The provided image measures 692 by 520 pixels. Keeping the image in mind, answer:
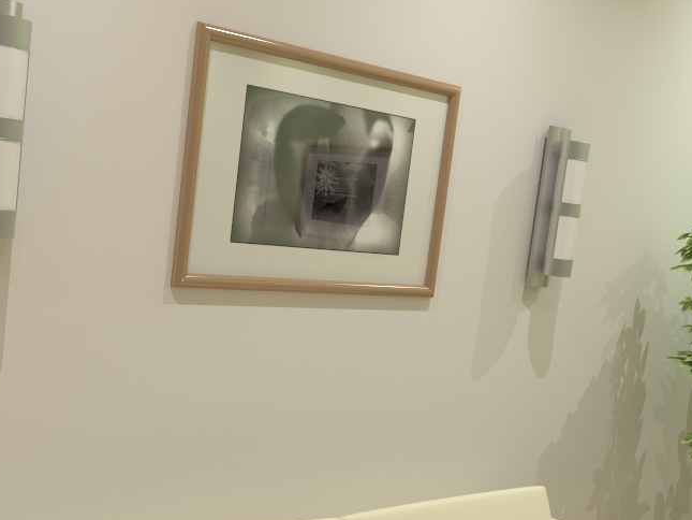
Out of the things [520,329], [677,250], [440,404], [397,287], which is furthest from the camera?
[677,250]

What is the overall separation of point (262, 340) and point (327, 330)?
25 centimetres

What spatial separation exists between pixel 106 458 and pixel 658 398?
265 centimetres

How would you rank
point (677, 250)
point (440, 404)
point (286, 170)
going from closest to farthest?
point (286, 170), point (440, 404), point (677, 250)

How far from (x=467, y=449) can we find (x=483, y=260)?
2.26 ft

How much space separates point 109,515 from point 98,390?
352mm

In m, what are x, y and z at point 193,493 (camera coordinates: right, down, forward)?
(-0.44, 0.67, 2.68)

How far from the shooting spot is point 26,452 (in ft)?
7.68

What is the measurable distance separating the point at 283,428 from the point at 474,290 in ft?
2.93

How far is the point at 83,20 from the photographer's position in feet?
7.58

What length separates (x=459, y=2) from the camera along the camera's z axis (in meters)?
3.12

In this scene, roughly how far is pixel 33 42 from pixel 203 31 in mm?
453

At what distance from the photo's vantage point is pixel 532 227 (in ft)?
11.5

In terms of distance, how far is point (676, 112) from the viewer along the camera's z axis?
13.1 ft

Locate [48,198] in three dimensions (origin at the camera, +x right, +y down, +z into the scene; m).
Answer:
(-0.72, -0.15, 2.31)

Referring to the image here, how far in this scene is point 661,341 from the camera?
13.7 feet

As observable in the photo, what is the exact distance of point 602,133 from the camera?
3.70m

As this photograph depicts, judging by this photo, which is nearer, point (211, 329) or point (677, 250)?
point (211, 329)

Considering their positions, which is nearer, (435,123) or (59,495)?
(59,495)

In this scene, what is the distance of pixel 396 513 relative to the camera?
277 cm

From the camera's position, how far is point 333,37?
2.81 meters

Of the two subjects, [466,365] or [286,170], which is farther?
[466,365]

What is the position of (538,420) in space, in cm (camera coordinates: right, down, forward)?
(74, 62, 367)
